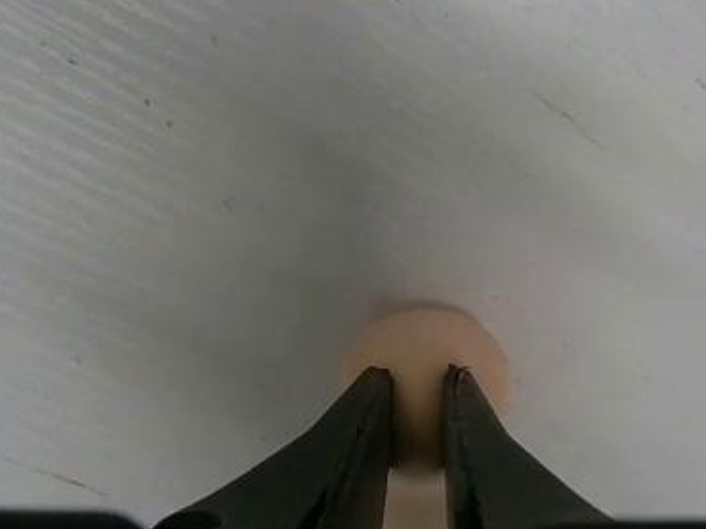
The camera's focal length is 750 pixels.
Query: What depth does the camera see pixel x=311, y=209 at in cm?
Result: 15.5 cm
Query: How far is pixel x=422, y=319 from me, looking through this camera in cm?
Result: 15.8 cm
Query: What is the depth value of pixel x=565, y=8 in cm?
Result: 14.0 cm
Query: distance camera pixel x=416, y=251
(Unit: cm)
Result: 16.0 cm
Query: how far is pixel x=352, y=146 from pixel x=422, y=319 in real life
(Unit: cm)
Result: 3.9 cm
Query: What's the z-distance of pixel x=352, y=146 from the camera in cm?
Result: 15.0 cm
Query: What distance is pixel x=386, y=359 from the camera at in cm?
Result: 15.2 cm
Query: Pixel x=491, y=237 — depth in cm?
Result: 15.9 cm
